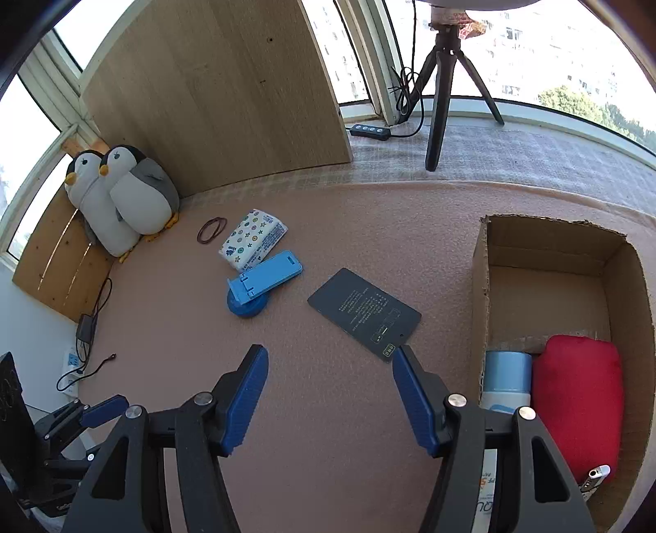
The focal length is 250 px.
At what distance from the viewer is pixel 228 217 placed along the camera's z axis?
1.195ft

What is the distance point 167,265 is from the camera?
371mm

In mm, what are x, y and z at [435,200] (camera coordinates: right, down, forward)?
(117, -93, 253)

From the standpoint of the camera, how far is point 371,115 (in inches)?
14.23

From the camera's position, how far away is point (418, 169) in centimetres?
28.4

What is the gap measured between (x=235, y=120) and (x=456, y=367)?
417 millimetres

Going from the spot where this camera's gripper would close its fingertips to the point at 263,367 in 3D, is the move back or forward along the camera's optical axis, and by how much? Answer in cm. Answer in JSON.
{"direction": "back", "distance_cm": 2.3}

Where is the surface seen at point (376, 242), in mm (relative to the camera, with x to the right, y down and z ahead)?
(48, -43, 253)

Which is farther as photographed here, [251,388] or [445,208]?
[445,208]

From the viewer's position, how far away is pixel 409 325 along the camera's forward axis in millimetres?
203

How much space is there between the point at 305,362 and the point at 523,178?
0.34 m

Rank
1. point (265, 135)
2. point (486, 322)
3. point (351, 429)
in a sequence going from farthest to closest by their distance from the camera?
1. point (265, 135)
2. point (351, 429)
3. point (486, 322)

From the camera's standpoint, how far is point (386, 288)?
228 millimetres

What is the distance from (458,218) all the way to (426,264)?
6.8cm

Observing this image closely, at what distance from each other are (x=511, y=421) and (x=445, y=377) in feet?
0.39

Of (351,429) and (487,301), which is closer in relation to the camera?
(487,301)

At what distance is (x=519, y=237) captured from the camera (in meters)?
0.16

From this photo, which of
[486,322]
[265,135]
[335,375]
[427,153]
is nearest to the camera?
[486,322]

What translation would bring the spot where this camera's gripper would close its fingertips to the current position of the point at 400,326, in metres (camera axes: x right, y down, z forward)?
(0.058, -0.001, 0.076)

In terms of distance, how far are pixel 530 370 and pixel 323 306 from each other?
0.618ft

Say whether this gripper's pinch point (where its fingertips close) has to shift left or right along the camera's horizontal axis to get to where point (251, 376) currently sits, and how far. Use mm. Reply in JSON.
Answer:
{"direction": "left", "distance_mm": 32}

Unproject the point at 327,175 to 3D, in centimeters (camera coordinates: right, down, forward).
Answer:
(-0.2, -15.2, 33.3)

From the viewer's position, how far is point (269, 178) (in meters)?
0.38

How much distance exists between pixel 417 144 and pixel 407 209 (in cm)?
13.7

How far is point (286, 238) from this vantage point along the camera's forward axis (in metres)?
0.30

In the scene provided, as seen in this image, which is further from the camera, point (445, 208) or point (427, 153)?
point (427, 153)

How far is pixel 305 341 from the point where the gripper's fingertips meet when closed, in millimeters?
104
